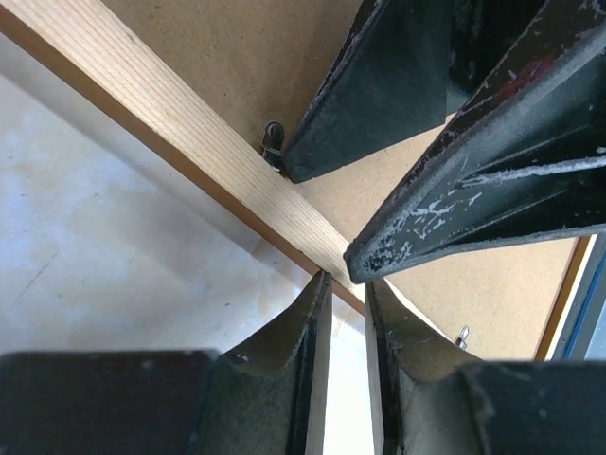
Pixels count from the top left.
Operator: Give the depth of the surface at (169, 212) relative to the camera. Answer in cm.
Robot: 13.0 cm
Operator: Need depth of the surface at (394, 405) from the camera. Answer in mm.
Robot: 55 mm
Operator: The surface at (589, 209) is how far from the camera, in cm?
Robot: 10.1 cm
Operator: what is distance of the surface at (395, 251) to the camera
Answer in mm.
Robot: 99 mm
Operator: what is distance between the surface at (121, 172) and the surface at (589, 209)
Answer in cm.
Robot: 12.9 cm
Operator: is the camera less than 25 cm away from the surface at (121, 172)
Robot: Yes
